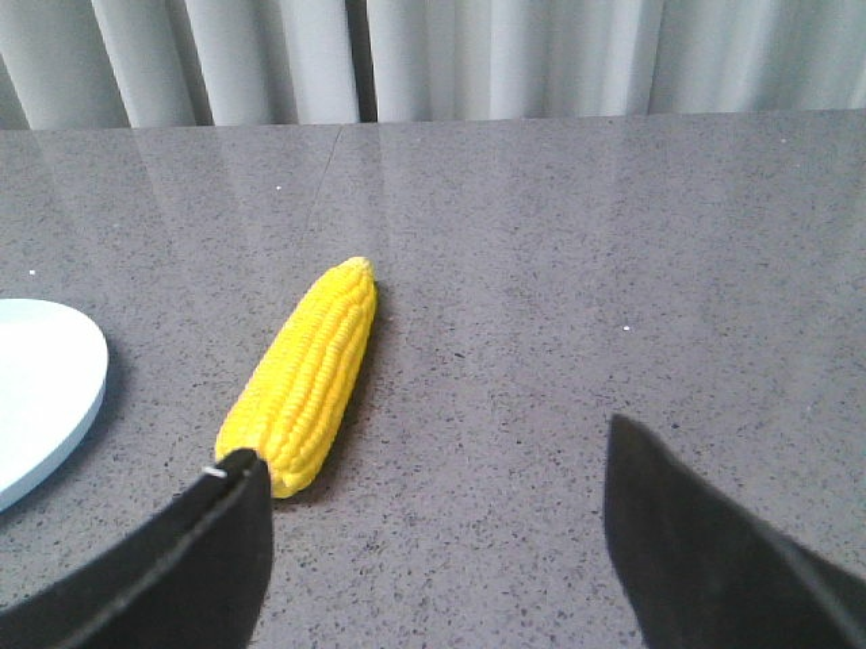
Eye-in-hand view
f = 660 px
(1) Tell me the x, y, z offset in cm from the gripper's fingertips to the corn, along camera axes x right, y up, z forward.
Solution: (-6.8, -1.6, 19.0)
